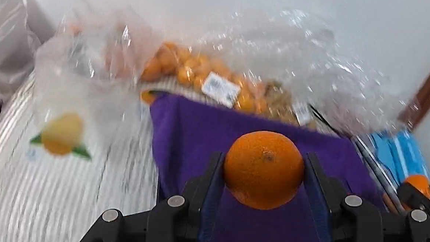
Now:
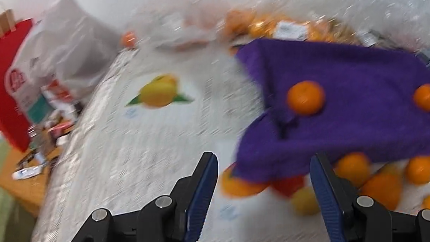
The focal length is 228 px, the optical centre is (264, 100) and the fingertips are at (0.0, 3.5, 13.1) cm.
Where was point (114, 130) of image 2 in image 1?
[15, 170]
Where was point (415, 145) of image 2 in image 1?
out of view
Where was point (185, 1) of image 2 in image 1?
[111, 30]
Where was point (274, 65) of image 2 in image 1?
[186, 133]
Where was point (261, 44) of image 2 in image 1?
[178, 103]
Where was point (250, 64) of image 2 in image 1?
[161, 125]
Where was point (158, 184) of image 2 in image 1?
out of view
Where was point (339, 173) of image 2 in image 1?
out of view
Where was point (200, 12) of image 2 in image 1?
[124, 45]
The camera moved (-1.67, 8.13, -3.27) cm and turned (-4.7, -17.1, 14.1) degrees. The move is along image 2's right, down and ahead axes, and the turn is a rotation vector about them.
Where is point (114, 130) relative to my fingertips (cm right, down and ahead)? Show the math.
Match in image 1: (15, 170)
Lens distortion: too large to triangulate
Depth by eye ≈ 22.4 cm
Right of the camera ≈ -17.6 cm
Down from the camera ≈ 3.6 cm
From the fingertips = (right, down, depth) − fingertips = (-17.6, 3.6, 22.4) − (0.0, 3.5, 13.1) = (-17.6, 0.1, 9.3) cm
Is that point where the fingertips would close? no
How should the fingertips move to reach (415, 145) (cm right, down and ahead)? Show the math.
Match in image 1: out of view, so can't triangulate
Depth by eye ≈ 21.2 cm
Right of the camera ≈ 17.1 cm
Down from the camera ≈ 5.1 cm
From the fingertips = (right, down, depth) − fingertips = (17.1, 5.1, 21.2) − (0.0, 3.5, 13.1) = (17.1, 1.6, 8.1) cm
Is that point where the fingertips would close? no
